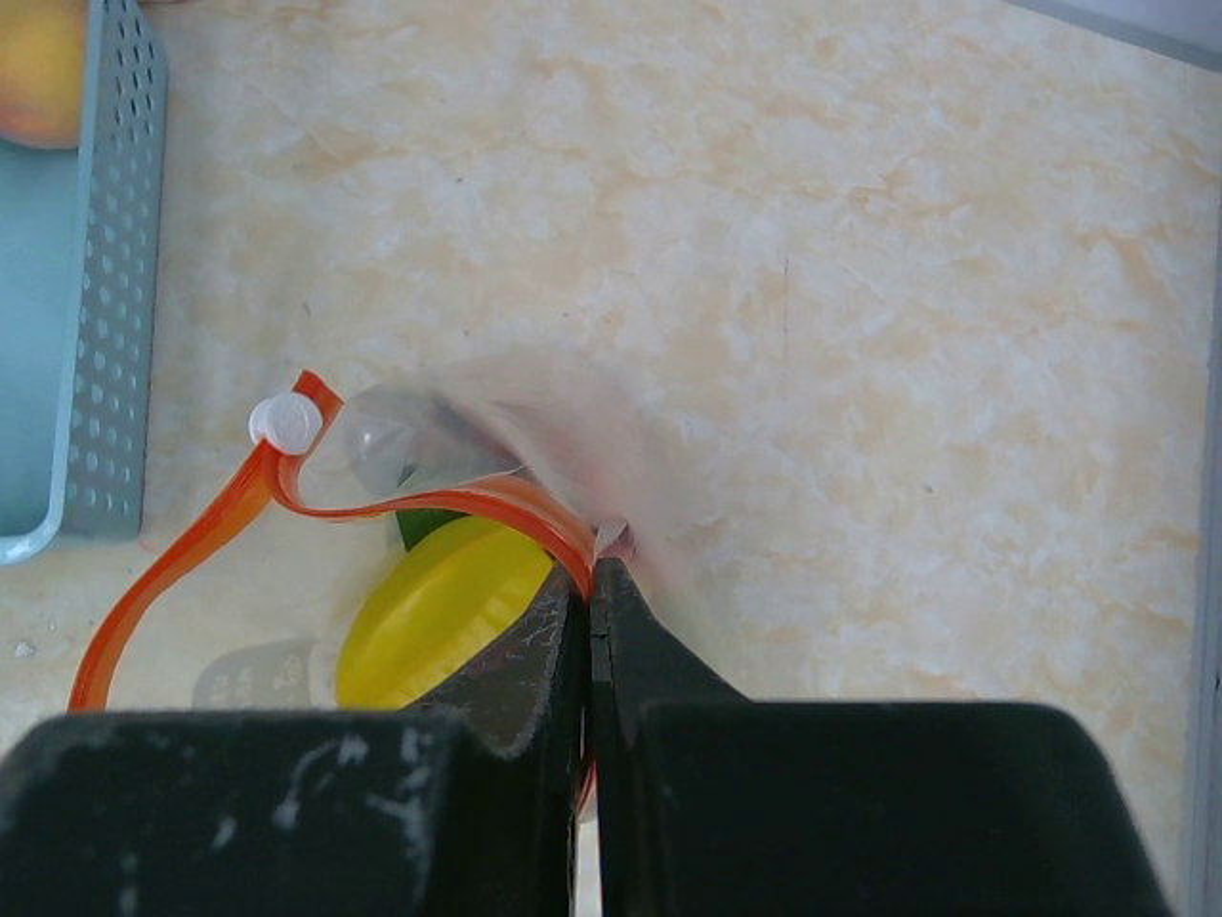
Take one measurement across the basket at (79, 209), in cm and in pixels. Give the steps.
Real span ~ 19.9 cm
Edge pixels: (63, 536), (86, 57)
Span in pixels = sqrt((86 - 63)**2 + (536 - 57)**2) = 480 px
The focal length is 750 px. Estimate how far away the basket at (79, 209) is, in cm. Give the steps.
Distance = focal length * real span / span in pixels = 750 * 19.9 / 480 = 31.1 cm
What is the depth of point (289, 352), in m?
0.385
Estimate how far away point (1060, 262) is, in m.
0.460
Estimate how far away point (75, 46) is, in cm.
33.5
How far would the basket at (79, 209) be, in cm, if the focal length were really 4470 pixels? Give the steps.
Distance = focal length * real span / span in pixels = 4470 * 19.9 / 480 = 185.3 cm
